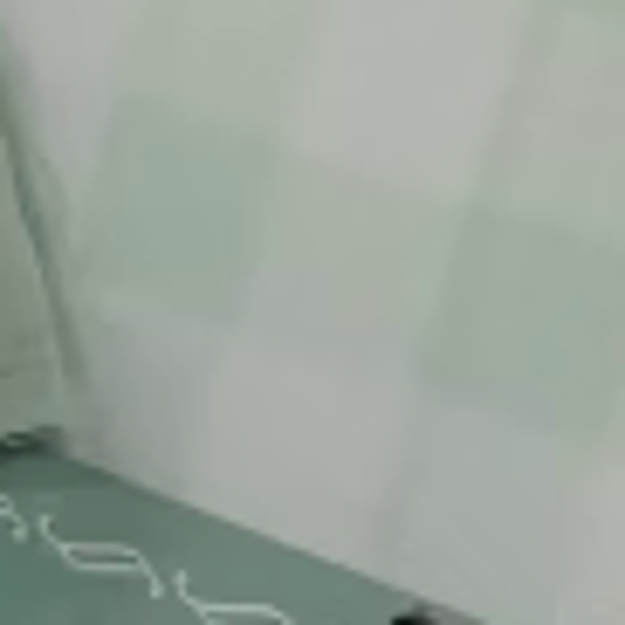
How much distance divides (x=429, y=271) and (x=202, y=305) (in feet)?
0.162

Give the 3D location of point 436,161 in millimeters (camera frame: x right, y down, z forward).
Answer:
(24, -30, 317)

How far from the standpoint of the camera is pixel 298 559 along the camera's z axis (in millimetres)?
331

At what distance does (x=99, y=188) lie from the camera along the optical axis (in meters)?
0.342

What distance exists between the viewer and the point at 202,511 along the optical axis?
0.338m

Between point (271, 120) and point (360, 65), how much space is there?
0.071 ft

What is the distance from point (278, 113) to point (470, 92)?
0.131 ft

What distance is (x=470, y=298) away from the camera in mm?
315

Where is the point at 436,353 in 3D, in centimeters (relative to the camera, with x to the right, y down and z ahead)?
(2.4, 0.8, 31.8)

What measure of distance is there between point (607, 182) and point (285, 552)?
0.330 ft

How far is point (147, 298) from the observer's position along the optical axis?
0.339m

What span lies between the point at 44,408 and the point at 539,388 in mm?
112

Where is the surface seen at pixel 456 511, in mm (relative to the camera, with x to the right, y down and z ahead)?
(28, 40, 316)

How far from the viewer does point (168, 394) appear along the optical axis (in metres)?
0.338

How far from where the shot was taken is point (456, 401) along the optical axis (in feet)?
1.037

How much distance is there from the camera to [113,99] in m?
0.340

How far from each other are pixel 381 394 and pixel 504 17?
0.255 ft

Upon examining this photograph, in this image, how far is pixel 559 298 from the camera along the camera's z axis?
309 mm
